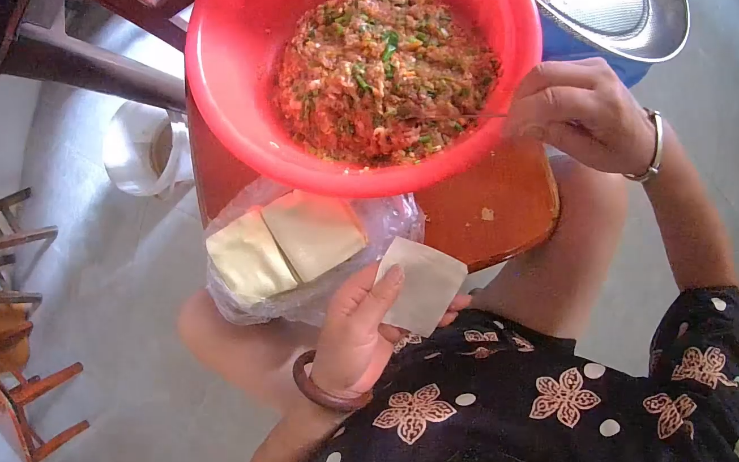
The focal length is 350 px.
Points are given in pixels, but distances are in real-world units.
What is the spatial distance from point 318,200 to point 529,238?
24.5 centimetres

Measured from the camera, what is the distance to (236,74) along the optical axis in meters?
0.319

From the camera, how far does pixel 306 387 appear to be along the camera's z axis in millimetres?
269

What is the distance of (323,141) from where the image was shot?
33.9 cm

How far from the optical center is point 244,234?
302 mm

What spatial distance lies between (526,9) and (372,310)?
0.960 ft

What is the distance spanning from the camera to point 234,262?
0.308 meters

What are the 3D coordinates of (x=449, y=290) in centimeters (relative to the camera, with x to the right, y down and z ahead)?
(6.5, 4.7, 27.3)

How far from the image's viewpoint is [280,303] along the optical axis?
316mm

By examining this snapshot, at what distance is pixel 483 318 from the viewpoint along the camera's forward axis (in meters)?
0.458

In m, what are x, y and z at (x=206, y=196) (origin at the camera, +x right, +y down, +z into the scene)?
(-0.201, -0.043, 0.399)

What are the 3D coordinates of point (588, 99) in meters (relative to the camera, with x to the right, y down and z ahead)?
(0.132, -0.077, 0.167)

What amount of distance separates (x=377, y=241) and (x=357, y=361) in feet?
0.406

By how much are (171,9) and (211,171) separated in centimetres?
22.6

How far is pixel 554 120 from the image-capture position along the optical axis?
0.186 metres

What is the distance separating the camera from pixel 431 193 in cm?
37.9
